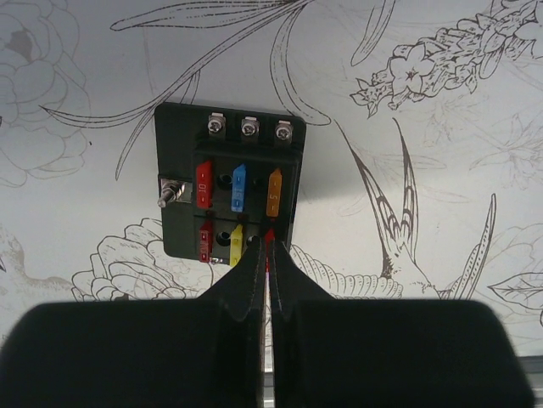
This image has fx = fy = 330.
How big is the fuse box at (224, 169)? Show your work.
Actual size ≈ 7.3 cm
Edges: (214, 261), (231, 109)
Size in pixels = √((231 - 214)² + (261 - 109)²) = 153 px
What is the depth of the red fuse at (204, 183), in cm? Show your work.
Actual size ≈ 2.0 cm
Edges: (204, 162), (204, 208)
Size in pixels = 208 - 162 = 46 px
Distance = focal length · actual size / size in pixels = 330 · 2.0 / 46 = 14.3 cm
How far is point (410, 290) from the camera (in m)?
0.189
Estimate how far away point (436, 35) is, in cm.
13.1
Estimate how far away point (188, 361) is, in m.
0.031
